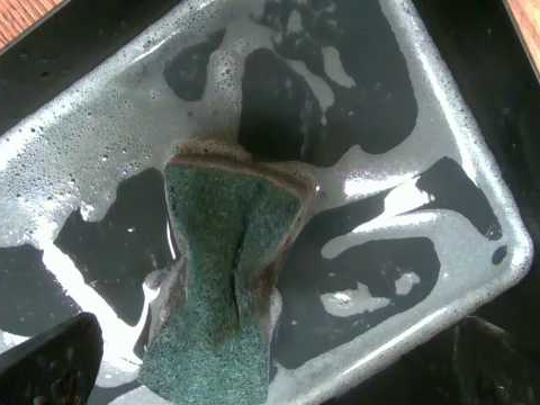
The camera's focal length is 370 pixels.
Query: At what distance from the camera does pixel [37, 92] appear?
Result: Seen from the camera, pixel [37, 92] lies at a depth of 0.129 m.
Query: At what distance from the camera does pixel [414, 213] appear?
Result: Seen from the camera, pixel [414, 213] lies at a depth of 0.153 m.
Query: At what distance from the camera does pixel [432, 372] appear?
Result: Seen from the camera, pixel [432, 372] lies at a depth of 0.152 m.
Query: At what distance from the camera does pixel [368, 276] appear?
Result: Seen from the camera, pixel [368, 276] lies at a depth of 0.160 m.
